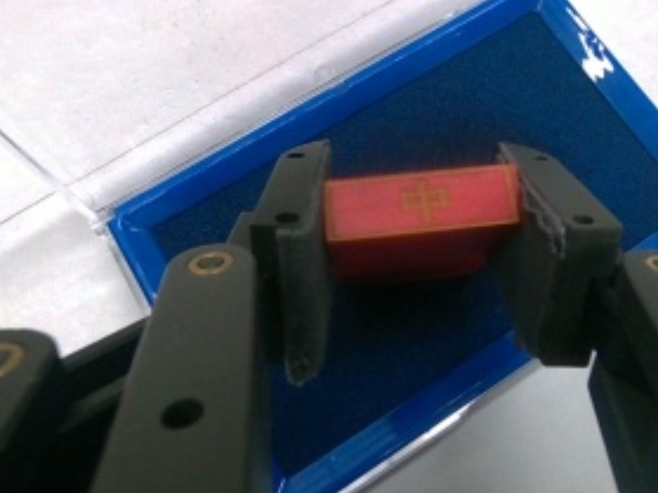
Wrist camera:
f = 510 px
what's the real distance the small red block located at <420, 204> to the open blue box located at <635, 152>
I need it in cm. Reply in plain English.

Measured point to point, the small red block located at <420, 204> and the open blue box located at <635, 152> are 6.9 centimetres apart.

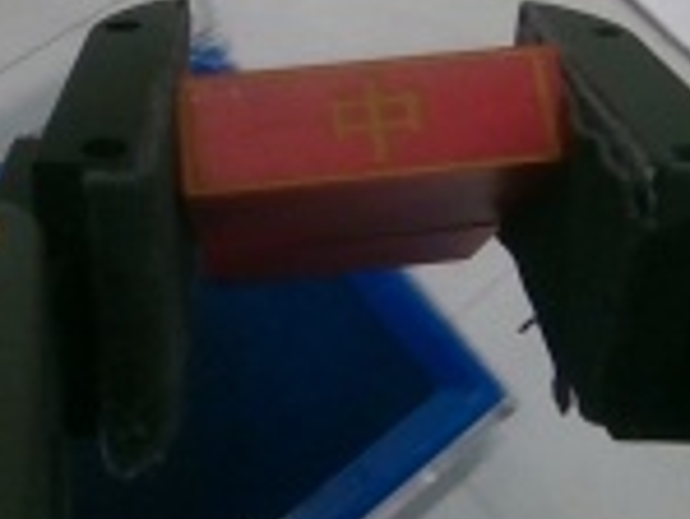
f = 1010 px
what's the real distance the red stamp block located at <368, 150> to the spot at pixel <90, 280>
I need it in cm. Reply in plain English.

Measured point to point, the red stamp block located at <368, 150> and the spot at pixel <90, 280> are 2.7 centimetres apart.

